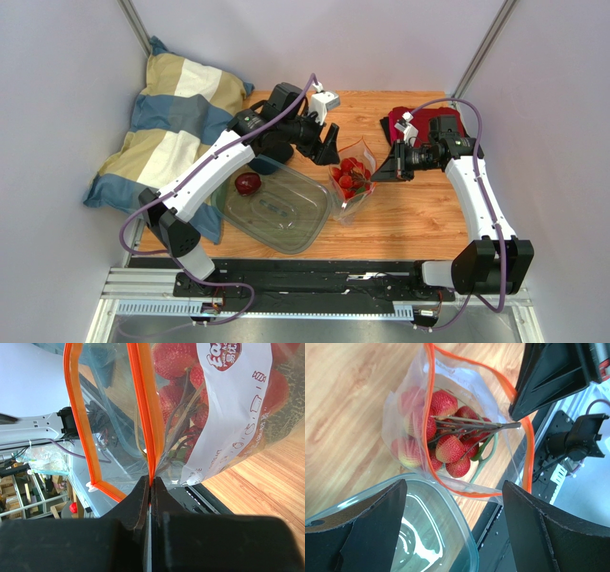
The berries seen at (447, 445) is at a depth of 0.25 meters.
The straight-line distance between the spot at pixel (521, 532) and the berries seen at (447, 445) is 0.16 meters.
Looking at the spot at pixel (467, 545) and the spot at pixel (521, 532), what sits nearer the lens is the spot at pixel (521, 532).
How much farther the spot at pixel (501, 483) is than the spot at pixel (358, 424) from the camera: 0.11 meters.
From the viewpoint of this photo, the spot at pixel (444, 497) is 0.36 meters away.
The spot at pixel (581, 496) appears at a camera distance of 0.58 meters.
